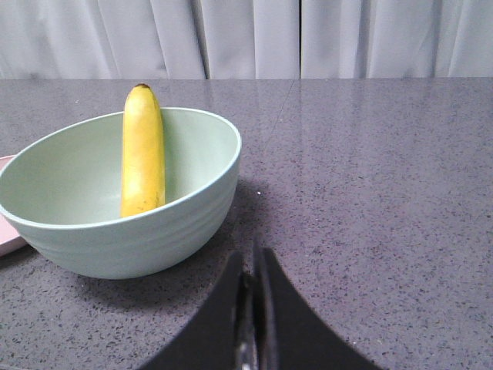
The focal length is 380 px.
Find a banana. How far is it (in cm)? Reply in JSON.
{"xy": [142, 153], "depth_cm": 35.6}
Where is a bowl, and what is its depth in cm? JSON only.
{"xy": [60, 186], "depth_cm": 36.3}
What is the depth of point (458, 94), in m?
0.60
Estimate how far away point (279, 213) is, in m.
0.38
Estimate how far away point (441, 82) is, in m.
0.65
